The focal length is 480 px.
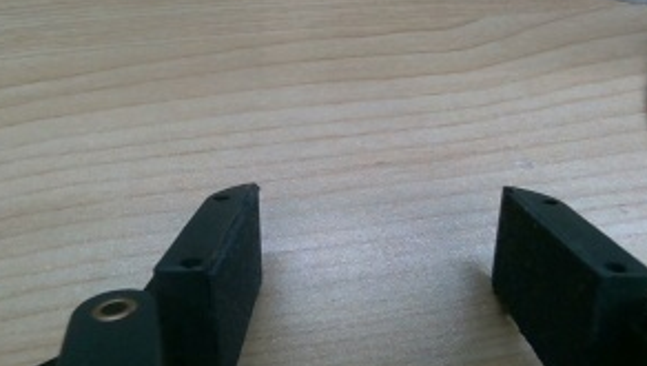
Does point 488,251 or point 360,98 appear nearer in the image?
point 488,251

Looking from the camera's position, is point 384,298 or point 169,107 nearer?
point 384,298

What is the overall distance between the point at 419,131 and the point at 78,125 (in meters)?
0.093

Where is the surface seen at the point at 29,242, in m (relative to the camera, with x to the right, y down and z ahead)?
(-0.069, 0.014, 0.114)

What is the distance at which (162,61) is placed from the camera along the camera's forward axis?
0.145 meters

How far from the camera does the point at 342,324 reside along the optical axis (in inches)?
4.07

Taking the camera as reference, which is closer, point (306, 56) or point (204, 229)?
point (204, 229)

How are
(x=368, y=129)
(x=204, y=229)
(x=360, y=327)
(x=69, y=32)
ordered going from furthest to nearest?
(x=69, y=32), (x=368, y=129), (x=360, y=327), (x=204, y=229)

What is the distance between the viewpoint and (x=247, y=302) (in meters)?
0.085

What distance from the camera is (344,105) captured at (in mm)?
135

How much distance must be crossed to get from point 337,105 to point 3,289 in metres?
0.093

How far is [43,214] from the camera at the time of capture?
0.118m

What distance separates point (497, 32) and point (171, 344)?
0.132 metres

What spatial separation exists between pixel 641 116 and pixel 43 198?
0.161 meters

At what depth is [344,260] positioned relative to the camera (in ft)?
0.365

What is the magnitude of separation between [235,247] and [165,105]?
0.073 metres

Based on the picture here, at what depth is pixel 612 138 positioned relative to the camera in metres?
0.129

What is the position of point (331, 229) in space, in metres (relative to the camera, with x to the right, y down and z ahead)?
(0.002, 0.011, 0.116)

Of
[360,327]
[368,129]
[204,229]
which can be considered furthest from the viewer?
[368,129]

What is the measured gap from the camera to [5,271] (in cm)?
11.0

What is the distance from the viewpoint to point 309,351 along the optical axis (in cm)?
10.1

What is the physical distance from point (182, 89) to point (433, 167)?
0.242ft

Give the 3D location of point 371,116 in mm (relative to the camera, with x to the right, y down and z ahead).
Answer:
(13, -18, 133)
